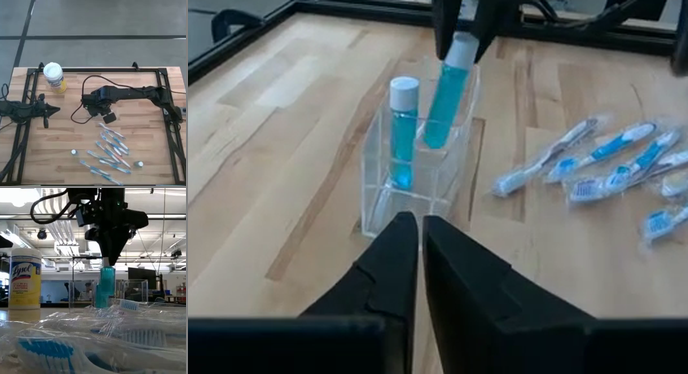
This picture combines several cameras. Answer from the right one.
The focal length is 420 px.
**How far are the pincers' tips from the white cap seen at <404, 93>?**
approximately 8.0 inches

